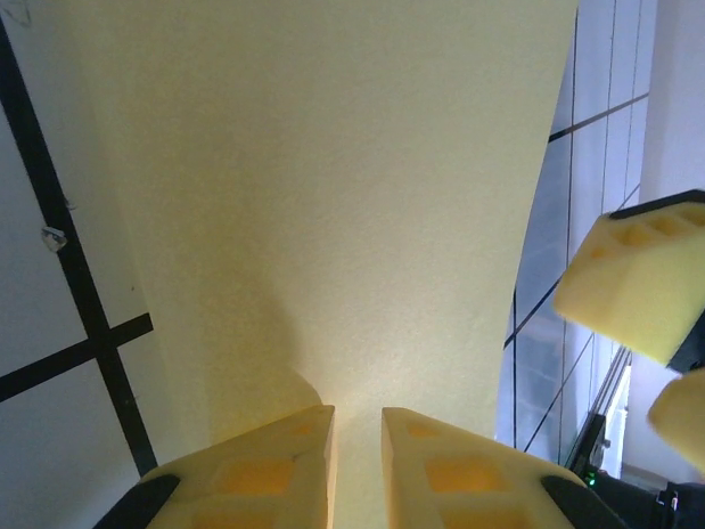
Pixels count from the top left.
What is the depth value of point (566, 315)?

143 mm.

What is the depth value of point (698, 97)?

520 mm.

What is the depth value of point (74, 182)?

76 mm.

